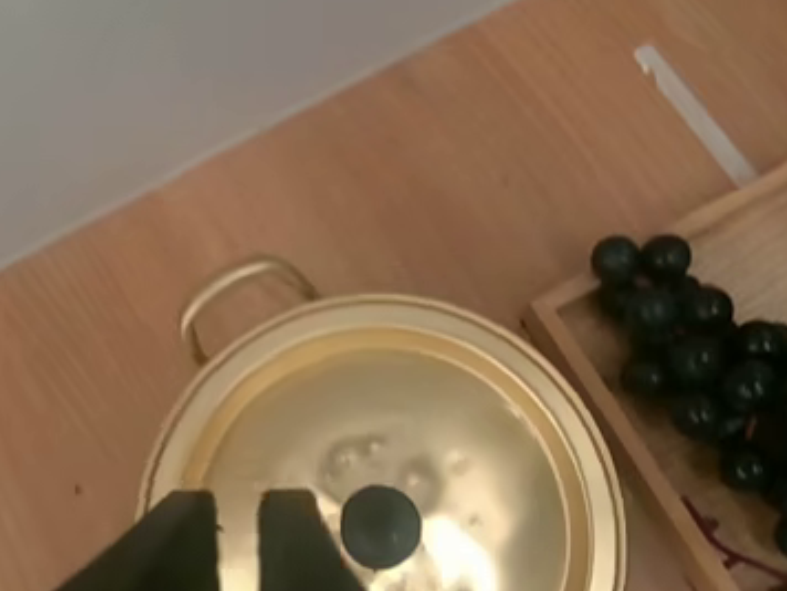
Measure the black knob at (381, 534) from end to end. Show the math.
True size ≈ 2.6 cm
Edge pixels: (381, 485), (381, 567)
Size in pixels = 567 - 485 = 82 px
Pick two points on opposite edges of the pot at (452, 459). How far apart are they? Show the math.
True size ≈ 17.0 cm
Edge pixels: (144, 474), (625, 546)
Size in pixels = √((625 - 144)² + (546 - 474)²) = 486 px
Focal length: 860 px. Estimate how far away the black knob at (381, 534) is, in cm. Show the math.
Distance from the camera = focal length × true size / size in pixels = 860 × 2.6 / 82 = 27.3 cm
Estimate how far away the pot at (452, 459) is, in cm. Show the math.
Distance from the camera = focal length × true size / size in pixels = 860 × 17.0 / 486 = 30.1 cm
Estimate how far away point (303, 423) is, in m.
0.316
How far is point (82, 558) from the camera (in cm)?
37.8
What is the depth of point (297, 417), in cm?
31.7
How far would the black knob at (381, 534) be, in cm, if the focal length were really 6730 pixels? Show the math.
Distance from the camera = focal length × true size / size in pixels = 6730 × 2.6 / 82 = 213.4 cm
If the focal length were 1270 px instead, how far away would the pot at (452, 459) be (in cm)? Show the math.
Distance from the camera = focal length × true size / size in pixels = 1270 × 17.0 / 486 = 44.4 cm
